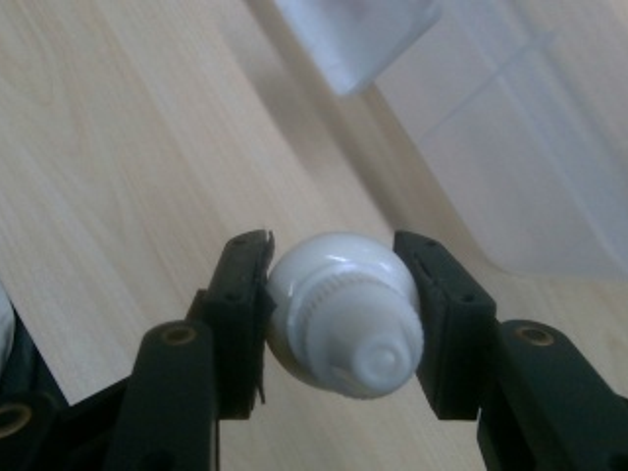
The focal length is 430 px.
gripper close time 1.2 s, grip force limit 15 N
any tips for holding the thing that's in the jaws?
grip gently, don't squeeze it

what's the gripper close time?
The gripper close time is 1.2 s.

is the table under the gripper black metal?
no, it's light wood grain

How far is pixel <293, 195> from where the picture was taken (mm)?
Pixel <293, 195> sits 219 millimetres from the camera.

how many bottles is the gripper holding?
The gripper is holding one bottle.

